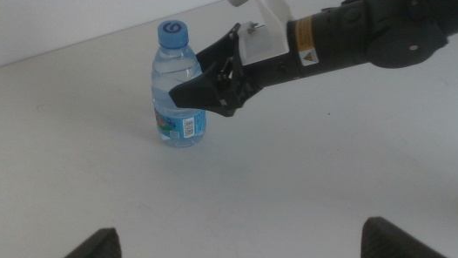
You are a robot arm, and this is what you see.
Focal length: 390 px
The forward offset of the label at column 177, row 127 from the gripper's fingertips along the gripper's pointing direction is 0.36 meters.
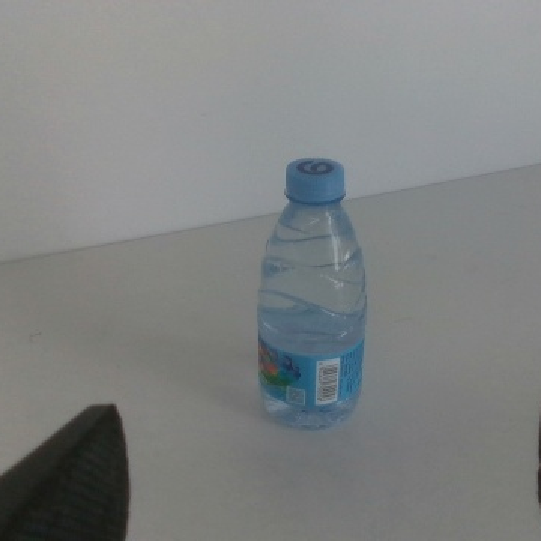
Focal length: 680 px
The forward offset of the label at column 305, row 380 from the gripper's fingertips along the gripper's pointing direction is 0.25 meters.
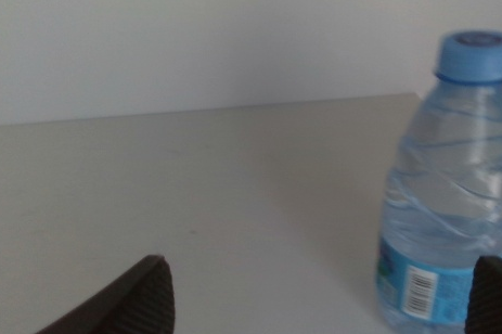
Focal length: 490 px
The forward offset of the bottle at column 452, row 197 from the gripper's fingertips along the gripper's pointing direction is 0.11 meters.
